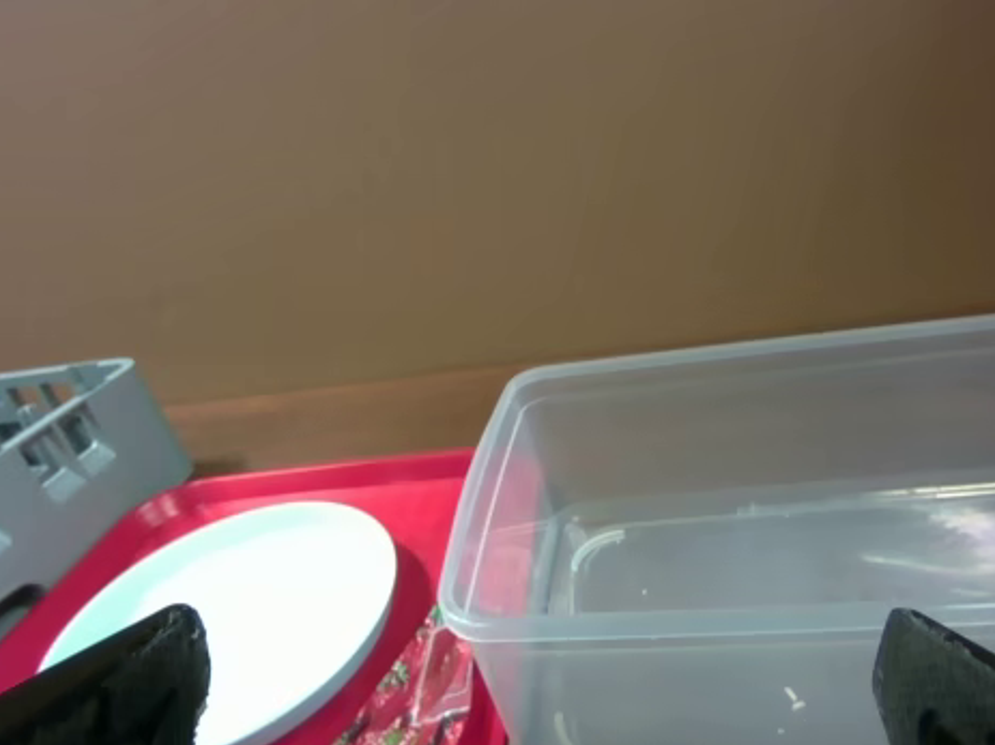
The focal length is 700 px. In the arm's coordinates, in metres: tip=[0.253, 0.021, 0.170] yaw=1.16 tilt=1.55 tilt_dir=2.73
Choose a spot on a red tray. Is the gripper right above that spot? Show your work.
Red tray: at (407, 486)
Going straight down, the gripper lands: below the picture
Offset right in the picture ≈ -0.126 m
Offset up in the picture ≈ 0.326 m
Picture right, in the arm's axes = (cos(yaw), sin(yaw)) = (cos(1.16), sin(1.16)) = (0.399, 0.917)
Picture up, in the arm's axes = (-sin(yaw), cos(yaw)) = (-0.917, 0.399)
Move = offset right × picture right + offset up × picture up = -0.126 × (0.399, 0.917) + 0.326 × (-0.917, 0.399) = (-0.349, 0.015) m
New position = tip + move = (0.253, 0.021) + (-0.349, 0.015) = (-0.096, 0.036) m
Length of the move = √((-0.349)² + 0.015²) = 0.349 m
Lined up (within 0.02 m)? 0.349 ≥ 0.02, so no
